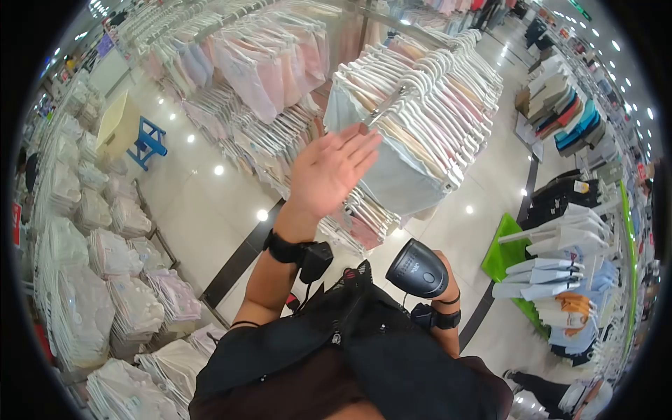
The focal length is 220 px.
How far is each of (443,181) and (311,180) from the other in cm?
19.2

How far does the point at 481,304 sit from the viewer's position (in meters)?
1.409

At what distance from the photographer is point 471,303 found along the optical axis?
1418mm

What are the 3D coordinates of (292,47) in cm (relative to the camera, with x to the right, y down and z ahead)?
(-10.1, -34.1, 34.3)

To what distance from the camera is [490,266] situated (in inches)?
57.71

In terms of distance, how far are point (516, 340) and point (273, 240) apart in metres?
2.963

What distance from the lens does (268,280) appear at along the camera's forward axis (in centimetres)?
31.2

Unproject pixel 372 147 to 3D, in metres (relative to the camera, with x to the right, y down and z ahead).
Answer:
(0.043, -0.089, 0.290)

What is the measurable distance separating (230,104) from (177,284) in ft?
3.395

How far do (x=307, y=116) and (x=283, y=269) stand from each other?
55.3 centimetres

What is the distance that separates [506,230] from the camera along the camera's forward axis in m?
1.558

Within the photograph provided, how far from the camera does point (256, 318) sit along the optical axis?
28.1 cm

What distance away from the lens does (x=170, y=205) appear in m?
1.472

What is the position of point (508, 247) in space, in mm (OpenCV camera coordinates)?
(1475, 322, 1457)

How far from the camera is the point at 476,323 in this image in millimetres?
1345

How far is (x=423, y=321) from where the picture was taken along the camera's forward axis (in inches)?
12.48

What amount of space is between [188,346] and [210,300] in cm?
76.9

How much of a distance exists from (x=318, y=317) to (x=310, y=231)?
12.3 centimetres
